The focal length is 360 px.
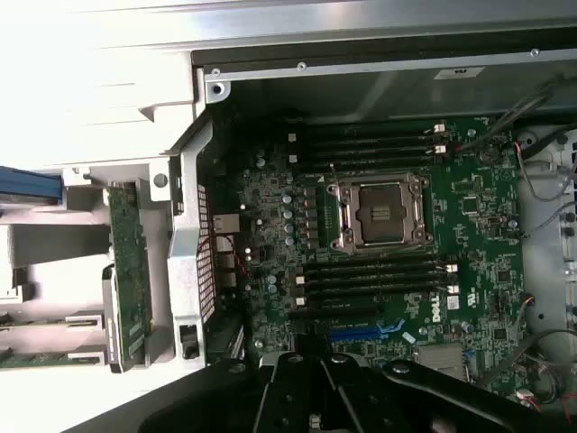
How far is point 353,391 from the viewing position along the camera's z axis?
0.284 feet

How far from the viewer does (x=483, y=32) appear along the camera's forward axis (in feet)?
0.697

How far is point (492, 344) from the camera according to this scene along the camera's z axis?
356 mm

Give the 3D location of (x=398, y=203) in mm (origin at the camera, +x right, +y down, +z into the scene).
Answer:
(111, -18, 353)

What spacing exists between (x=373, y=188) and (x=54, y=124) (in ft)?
0.890

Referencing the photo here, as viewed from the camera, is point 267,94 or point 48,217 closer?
point 267,94

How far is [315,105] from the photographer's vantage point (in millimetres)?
309

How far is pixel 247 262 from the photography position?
0.352 metres

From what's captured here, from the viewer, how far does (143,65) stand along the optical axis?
20.5 centimetres

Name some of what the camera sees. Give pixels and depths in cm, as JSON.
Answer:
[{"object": "bare processor socket", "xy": [377, 211], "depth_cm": 35.3}, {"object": "motherboard", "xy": [470, 207], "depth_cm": 35.6}]

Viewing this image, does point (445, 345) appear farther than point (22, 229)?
Yes

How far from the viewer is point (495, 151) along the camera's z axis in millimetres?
354

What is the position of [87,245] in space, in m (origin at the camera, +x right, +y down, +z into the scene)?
(-0.187, 0.023, 0.331)

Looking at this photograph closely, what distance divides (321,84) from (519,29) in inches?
4.96

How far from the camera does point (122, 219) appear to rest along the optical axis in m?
0.303

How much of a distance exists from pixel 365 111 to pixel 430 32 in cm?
12.2

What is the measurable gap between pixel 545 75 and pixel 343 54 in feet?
0.557
